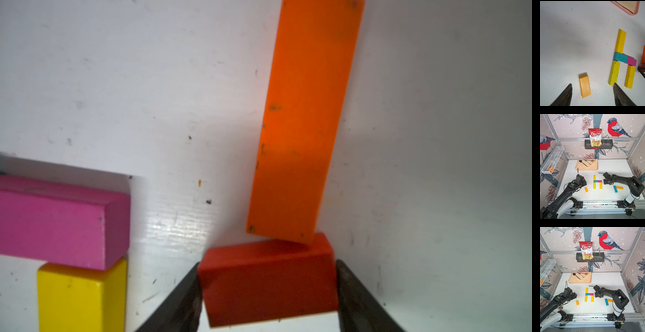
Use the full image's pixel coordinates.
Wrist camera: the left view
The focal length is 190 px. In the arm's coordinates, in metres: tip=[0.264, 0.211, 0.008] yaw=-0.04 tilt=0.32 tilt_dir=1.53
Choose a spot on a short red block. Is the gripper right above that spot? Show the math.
Short red block: at (268, 282)
Going straight down, the gripper lands at: (266, 271)
Error right in the picture: about 0.001 m
Error up in the picture: about 0.008 m, after correcting for the viewing angle (in raw pixels, the point is below the landing spot)
Picture right, in the arm's axes = (cos(yaw), sin(yaw)) = (cos(-0.04), sin(-0.04)) = (0.999, -0.040)
Picture up, in the arm's axes = (-sin(yaw), cos(yaw)) = (0.040, 0.999)
Move = error right * picture right + error up * picture up = 0.001 * (0.999, -0.040) + 0.008 * (0.040, 0.999) = (0.001, 0.008) m
Target = tip + move = (0.264, 0.211) + (0.001, 0.008) = (0.265, 0.219) m
Length of the move = sqrt(0.001^2 + 0.008^2) = 0.008 m
Lined up (within 0.02 m)? 0.008 < 0.02, so yes
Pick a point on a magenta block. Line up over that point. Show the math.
Magenta block: at (57, 224)
Going straight down, the gripper lands at: (266, 271)
Error right in the picture: about -0.085 m
Error up in the picture: about 0.030 m
Picture right, in the arm's axes = (cos(yaw), sin(yaw)) = (cos(-0.04), sin(-0.04)) = (0.999, -0.040)
Picture up, in the arm's axes = (-sin(yaw), cos(yaw)) = (0.040, 0.999)
Move = error right * picture right + error up * picture up = -0.085 * (0.999, -0.040) + 0.030 * (0.040, 0.999) = (-0.084, 0.033) m
Target = tip + move = (0.264, 0.211) + (-0.084, 0.033) = (0.180, 0.244) m
Length of the move = sqrt((-0.084)^2 + 0.033^2) = 0.090 m
Lined up before the move (within 0.02 m)? 0.090 >= 0.02, so no
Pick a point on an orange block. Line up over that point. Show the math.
Orange block: at (305, 123)
Going straight down, the gripper lands at: (266, 271)
Error right in the picture: about 0.014 m
Error up in the picture: about 0.068 m
Picture right, in the arm's axes = (cos(yaw), sin(yaw)) = (cos(-0.04), sin(-0.04)) = (0.999, -0.040)
Picture up, in the arm's axes = (-sin(yaw), cos(yaw)) = (0.040, 0.999)
Move = error right * picture right + error up * picture up = 0.014 * (0.999, -0.040) + 0.068 * (0.040, 0.999) = (0.017, 0.067) m
Target = tip + move = (0.264, 0.211) + (0.017, 0.067) = (0.281, 0.278) m
Length of the move = sqrt(0.017^2 + 0.067^2) = 0.069 m
Lined up before the move (within 0.02 m)? 0.069 >= 0.02, so no
